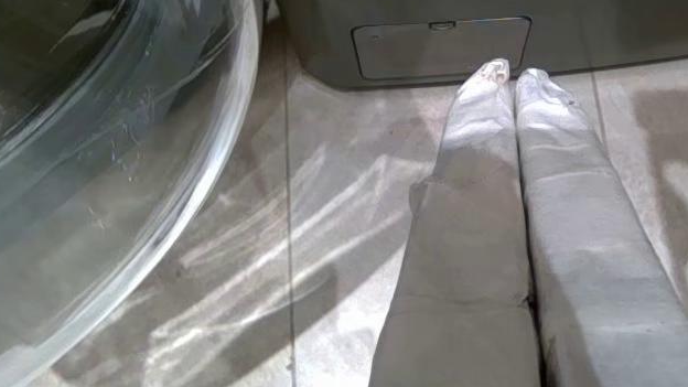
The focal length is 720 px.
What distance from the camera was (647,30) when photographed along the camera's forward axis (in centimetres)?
66.1

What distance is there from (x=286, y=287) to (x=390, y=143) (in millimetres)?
180

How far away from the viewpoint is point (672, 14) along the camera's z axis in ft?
2.108

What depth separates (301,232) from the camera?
2.435 feet

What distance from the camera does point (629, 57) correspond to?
0.716m

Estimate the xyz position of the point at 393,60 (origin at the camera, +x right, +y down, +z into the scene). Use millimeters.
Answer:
(50, -132, 704)

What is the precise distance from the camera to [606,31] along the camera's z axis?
2.166ft

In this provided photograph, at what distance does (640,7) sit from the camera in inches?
24.51

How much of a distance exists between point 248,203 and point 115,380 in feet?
0.672

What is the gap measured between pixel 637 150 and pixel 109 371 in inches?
22.25

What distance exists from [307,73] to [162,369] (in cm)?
33.1

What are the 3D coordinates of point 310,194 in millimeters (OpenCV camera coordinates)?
(-32, 0, 752)

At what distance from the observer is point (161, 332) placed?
0.728 metres

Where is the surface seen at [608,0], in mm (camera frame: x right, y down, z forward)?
(236, -172, 606)

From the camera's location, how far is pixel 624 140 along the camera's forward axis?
0.725 meters

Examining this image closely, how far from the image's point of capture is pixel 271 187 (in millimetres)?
758

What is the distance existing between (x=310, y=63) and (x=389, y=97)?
9.6 cm
